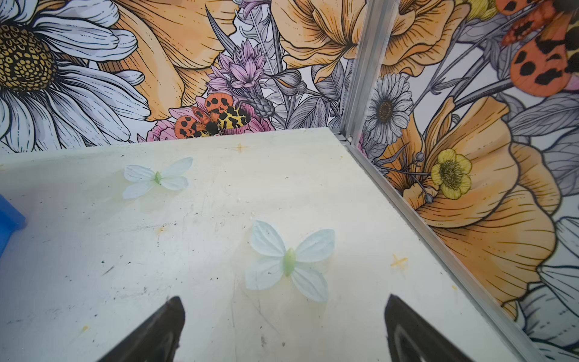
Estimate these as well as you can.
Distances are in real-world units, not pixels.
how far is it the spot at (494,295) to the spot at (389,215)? 5.9 inches
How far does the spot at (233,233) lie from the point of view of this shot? 9.6 inches
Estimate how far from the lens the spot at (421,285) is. 8.2 inches
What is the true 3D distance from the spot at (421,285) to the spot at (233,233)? 8.3 inches
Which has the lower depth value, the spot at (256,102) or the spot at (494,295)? the spot at (494,295)
